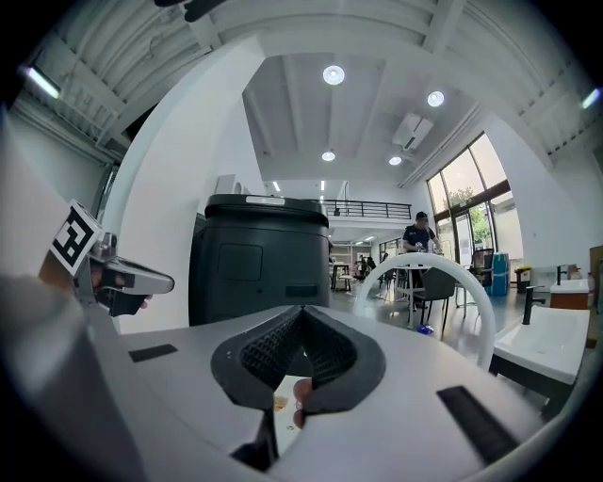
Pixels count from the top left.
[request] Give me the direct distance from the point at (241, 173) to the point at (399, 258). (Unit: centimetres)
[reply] My estimate is 297.0 cm.
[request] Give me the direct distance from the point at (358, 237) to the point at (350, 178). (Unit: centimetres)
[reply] My estimate is 291.2 cm.
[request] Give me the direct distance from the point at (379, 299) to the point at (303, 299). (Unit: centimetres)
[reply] My estimate is 307.0 cm.
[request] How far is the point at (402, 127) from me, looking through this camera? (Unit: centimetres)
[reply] Close to 351.3 cm.
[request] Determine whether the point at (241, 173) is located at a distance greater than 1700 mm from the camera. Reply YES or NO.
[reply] YES
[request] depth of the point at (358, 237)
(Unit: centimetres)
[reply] Roughly 685.7 cm from the viewpoint.
